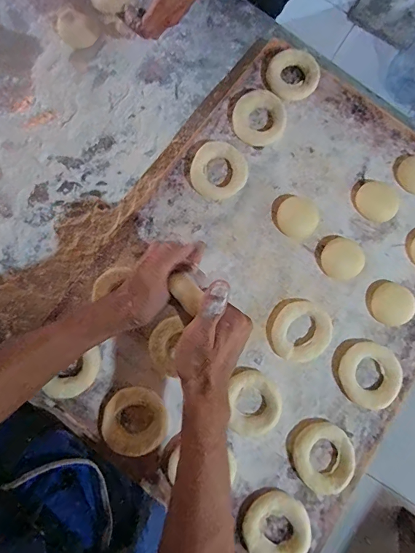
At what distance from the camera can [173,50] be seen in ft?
1.828

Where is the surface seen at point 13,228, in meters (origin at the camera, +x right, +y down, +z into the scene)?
(-0.262, -0.065, 0.501)

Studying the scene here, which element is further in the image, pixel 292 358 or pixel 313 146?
pixel 313 146

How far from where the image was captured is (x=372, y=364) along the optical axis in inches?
19.87

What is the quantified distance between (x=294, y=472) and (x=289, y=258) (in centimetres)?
25.8

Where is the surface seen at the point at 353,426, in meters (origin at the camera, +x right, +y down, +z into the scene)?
(0.181, 0.184, 0.498)

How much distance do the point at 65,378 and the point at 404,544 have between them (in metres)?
1.400

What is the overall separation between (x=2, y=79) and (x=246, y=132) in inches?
14.29

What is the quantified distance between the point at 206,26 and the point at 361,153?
30.9 centimetres

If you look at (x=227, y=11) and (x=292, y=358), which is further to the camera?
(x=227, y=11)

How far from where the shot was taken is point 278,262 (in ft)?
1.682

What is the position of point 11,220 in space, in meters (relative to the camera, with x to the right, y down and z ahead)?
(-0.266, -0.076, 0.501)

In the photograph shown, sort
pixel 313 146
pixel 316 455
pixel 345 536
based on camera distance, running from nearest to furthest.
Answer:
pixel 316 455, pixel 313 146, pixel 345 536

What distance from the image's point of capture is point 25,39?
1.744ft

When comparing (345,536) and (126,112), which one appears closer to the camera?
(126,112)

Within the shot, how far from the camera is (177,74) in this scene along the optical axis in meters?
0.556

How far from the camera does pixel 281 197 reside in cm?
51.5

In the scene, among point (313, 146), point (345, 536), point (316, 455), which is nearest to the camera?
point (316, 455)

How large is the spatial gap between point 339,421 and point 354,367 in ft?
0.222

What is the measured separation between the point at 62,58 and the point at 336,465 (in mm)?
663

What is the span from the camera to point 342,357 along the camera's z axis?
0.500m

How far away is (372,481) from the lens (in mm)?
1352

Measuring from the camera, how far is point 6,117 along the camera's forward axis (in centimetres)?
51.6
